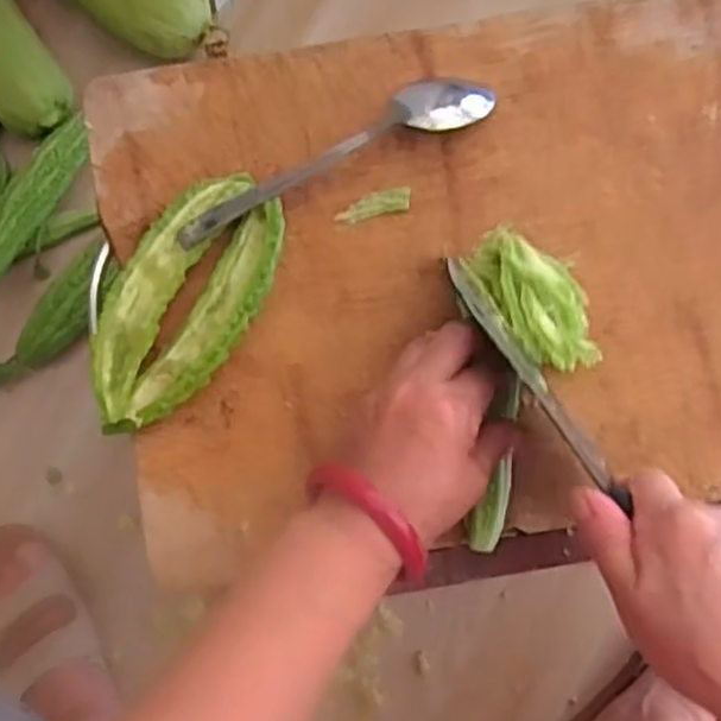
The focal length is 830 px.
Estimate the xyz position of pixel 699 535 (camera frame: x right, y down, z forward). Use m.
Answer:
(0.136, 0.070, 0.338)

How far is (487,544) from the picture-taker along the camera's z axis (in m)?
0.438

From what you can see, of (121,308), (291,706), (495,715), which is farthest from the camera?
(495,715)

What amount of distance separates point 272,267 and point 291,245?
0.034 metres

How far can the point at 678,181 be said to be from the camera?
19.46 inches

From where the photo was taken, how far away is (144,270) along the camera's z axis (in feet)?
1.501

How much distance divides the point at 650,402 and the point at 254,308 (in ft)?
0.740

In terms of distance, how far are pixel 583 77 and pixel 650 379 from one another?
6.98 inches

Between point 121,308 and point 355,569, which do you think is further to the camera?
point 121,308

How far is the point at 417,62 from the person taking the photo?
492mm

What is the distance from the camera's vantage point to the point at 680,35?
0.503 metres

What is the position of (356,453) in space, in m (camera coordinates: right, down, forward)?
(-0.002, 0.045, 0.406)

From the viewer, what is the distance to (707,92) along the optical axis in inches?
19.63

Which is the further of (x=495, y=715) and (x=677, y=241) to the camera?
(x=495, y=715)

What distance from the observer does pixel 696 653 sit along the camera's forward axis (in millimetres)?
321

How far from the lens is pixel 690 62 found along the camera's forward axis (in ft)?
1.642

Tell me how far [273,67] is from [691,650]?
374 millimetres

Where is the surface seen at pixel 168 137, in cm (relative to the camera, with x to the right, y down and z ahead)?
(-11.0, -12.7, 48.2)

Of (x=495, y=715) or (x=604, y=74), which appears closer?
(x=604, y=74)

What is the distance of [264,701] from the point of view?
0.326 m

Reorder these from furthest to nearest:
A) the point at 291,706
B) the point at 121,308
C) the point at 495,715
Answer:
1. the point at 495,715
2. the point at 121,308
3. the point at 291,706

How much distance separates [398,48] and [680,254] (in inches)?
7.84

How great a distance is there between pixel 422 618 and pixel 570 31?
441 mm
